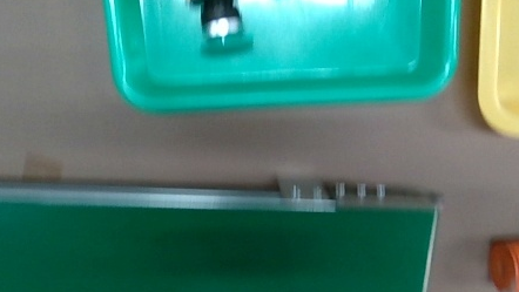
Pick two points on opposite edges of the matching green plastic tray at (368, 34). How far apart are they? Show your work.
Actual span ≈ 25.1 cm
Opposite edges: (103, 2), (459, 2)
Span in the image = 459 − 103 = 356 px
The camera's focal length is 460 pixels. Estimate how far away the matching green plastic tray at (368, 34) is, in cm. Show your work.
Distance from the camera = focal length × actual span / span in the image = 460 × 25.1 / 356 = 32.4 cm
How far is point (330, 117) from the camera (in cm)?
36.6
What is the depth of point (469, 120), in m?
0.372
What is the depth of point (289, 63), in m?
0.352
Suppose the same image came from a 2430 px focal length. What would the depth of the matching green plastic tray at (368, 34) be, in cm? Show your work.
Distance from the camera = focal length × actual span / span in the image = 2430 × 25.1 / 356 = 171.3 cm
